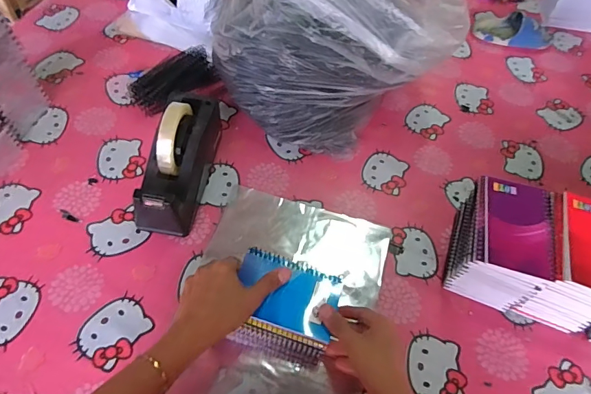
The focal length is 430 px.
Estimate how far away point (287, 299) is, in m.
0.523
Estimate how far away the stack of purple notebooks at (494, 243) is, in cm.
58.2
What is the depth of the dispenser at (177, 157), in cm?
63.3
